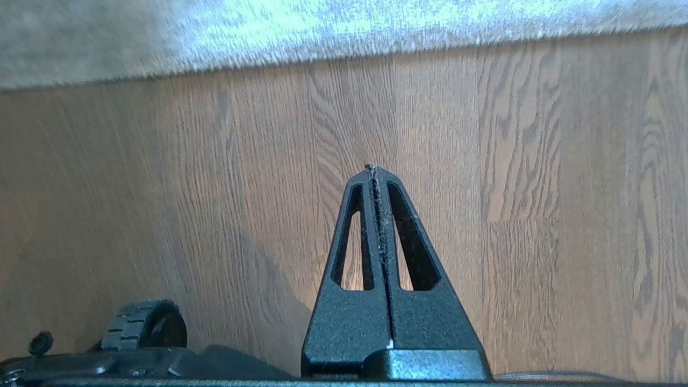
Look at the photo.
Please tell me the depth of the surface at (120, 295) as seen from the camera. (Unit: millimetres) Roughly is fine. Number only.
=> 583
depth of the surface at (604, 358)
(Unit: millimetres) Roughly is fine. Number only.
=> 575
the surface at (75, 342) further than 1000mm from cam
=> No.
